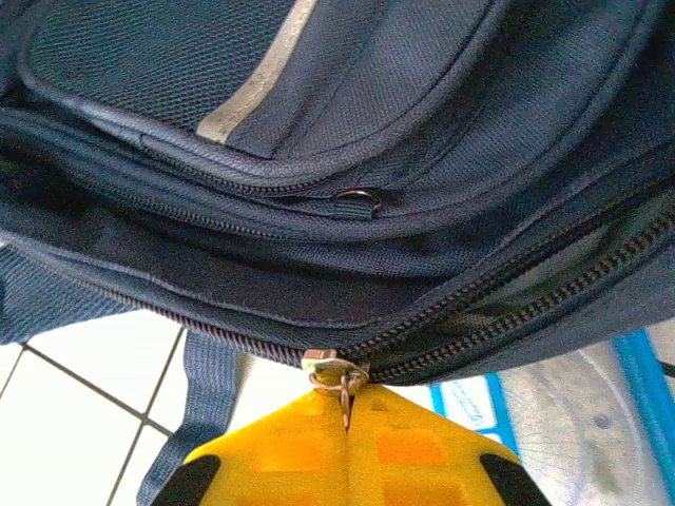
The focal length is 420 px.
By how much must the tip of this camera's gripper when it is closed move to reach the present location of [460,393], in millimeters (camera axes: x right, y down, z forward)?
(44, 17, 64)

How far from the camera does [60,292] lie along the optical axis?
220 millimetres

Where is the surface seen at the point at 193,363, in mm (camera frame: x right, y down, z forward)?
(-66, 48, 190)

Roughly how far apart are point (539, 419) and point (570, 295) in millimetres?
77

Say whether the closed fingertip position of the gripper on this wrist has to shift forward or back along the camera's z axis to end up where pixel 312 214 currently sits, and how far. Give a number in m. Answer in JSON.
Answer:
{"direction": "forward", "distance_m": 0.027}

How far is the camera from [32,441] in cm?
21.9

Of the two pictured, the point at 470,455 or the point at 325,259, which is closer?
the point at 470,455

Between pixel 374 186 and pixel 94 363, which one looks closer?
pixel 374 186

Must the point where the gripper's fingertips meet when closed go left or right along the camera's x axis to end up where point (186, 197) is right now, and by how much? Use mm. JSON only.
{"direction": "left", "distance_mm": 47}

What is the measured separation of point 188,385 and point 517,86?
0.18 meters

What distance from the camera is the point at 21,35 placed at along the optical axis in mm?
141

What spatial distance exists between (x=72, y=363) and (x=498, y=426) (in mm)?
215

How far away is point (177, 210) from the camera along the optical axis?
125mm

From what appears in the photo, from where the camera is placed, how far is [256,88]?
0.373ft

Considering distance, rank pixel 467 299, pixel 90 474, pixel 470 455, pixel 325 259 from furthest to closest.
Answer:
pixel 90 474
pixel 325 259
pixel 467 299
pixel 470 455

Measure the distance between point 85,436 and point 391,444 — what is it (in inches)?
8.00

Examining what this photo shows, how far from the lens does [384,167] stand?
4.63 inches

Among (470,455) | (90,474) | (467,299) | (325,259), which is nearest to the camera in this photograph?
(470,455)

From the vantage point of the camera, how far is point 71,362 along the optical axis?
22.4 cm

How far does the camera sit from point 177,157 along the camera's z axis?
119 mm

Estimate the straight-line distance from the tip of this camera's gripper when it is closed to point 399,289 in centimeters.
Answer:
4.6

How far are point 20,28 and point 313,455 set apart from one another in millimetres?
170

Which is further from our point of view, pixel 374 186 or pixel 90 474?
pixel 90 474

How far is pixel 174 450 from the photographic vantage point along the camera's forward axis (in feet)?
0.60

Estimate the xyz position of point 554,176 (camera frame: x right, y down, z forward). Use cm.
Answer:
(6.1, -2.3, 11.5)

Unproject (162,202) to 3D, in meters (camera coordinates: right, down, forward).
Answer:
(-0.054, -0.017, 0.128)
